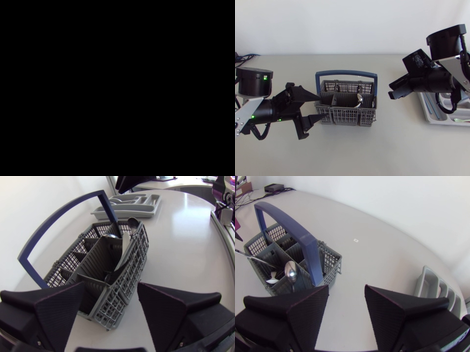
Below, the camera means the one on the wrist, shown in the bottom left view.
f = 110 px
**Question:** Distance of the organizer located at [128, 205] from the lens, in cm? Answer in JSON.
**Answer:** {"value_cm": 52.0}

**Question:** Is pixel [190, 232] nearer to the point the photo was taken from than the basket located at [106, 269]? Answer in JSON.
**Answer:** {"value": false}

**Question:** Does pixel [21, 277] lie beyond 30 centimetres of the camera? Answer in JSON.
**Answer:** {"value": true}

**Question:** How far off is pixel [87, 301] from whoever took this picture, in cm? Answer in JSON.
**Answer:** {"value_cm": 21.4}

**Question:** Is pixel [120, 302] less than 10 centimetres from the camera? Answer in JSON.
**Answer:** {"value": false}

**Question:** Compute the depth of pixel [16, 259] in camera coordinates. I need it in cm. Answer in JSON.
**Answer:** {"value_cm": 43.3}

